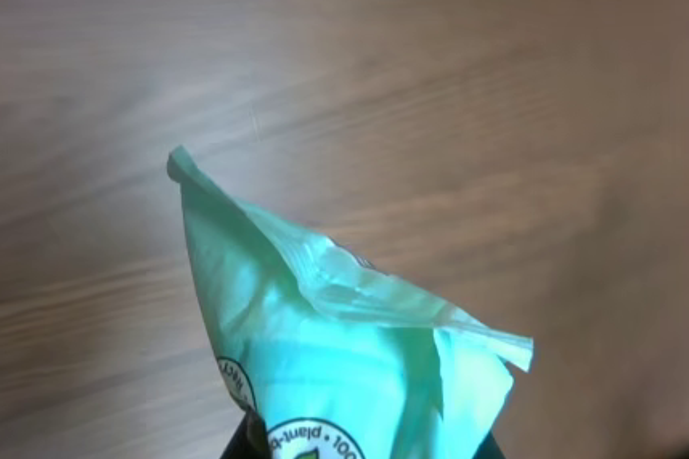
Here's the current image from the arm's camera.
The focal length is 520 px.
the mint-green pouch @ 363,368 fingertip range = 0.029 metres
